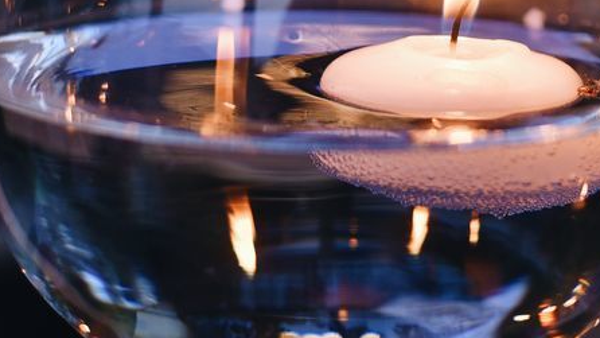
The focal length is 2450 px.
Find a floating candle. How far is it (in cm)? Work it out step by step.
Position in the image: (452, 62)
Endpoints: (326, 73), (569, 65)
Apparent size = sqrt((569 - 326)**2 + (73 - 65)**2) = 243 px
Actual size ~ 4.4 cm
Distance = focal length * actual size / apparent size = 2450 * 4.4 / 243 = 44.4 cm
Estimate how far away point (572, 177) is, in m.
0.432
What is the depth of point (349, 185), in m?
0.412
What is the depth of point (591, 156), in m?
0.435
